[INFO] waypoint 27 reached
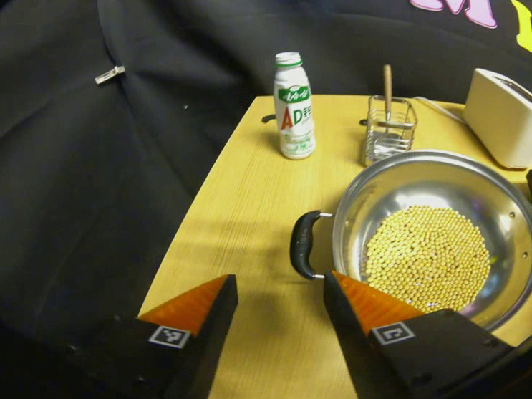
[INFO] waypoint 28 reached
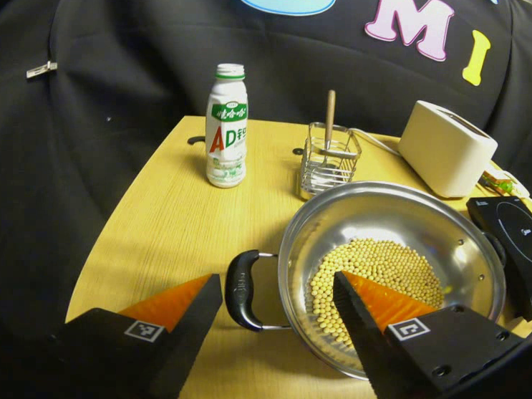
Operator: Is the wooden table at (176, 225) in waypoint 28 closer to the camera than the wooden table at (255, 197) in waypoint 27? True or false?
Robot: True.
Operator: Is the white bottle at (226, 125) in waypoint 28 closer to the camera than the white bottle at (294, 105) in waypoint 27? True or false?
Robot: True.
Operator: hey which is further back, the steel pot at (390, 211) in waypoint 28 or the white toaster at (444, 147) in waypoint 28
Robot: white toaster
